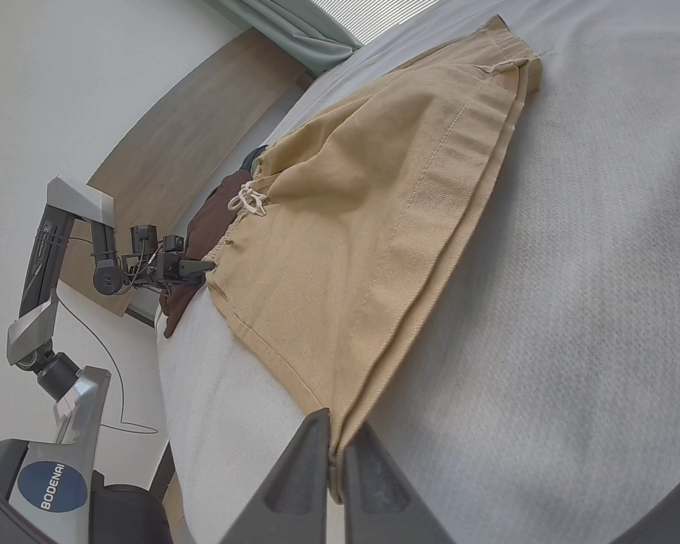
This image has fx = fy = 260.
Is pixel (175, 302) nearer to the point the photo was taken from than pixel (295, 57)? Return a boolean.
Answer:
True
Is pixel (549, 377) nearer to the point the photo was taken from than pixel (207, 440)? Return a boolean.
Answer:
True
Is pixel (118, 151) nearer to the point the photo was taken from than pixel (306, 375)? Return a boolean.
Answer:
False
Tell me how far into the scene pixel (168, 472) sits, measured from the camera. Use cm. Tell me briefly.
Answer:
It's about 91.5 cm away.
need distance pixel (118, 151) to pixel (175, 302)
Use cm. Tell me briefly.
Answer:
Somewhere around 76.1 cm.
